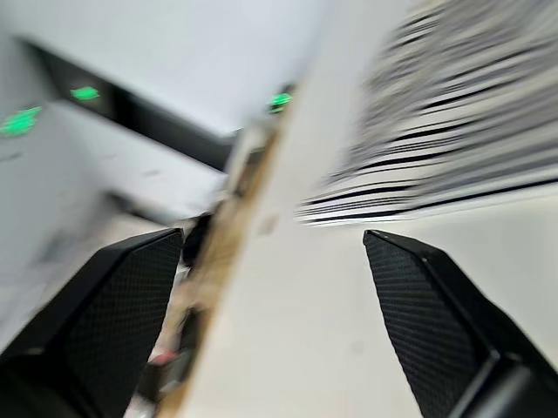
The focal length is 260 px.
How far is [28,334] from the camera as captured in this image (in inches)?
1.86

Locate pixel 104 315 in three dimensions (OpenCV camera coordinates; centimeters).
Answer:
(-3.8, 2.0, 5.8)

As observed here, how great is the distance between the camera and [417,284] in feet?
0.216

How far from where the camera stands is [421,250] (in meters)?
0.069

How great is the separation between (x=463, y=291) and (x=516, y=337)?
0.040ft

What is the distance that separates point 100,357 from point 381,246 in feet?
0.265

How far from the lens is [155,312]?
0.077 meters

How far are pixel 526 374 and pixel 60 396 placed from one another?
81 mm

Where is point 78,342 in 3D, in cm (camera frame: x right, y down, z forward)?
(-3.9, 2.3, 5.1)

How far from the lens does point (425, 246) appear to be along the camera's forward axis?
0.232 ft

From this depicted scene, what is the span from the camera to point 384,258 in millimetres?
85

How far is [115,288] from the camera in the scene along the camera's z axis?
62mm

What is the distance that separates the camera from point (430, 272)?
0.204 feet

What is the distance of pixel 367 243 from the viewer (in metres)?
0.098

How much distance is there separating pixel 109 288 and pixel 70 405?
0.91 inches

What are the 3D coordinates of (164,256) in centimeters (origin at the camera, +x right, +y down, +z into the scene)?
(-3.7, 1.1, 8.5)
